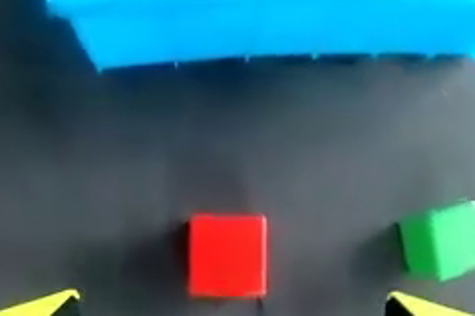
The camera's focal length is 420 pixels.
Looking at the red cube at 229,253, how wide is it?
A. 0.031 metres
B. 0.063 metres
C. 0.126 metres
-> A.
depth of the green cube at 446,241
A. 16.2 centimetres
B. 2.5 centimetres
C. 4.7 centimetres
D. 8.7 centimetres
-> A.
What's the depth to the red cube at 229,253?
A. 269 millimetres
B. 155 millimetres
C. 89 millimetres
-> B.
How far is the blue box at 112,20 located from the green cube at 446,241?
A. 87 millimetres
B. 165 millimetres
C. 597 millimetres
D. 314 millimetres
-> B.
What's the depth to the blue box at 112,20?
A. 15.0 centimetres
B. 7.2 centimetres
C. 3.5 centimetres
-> A.
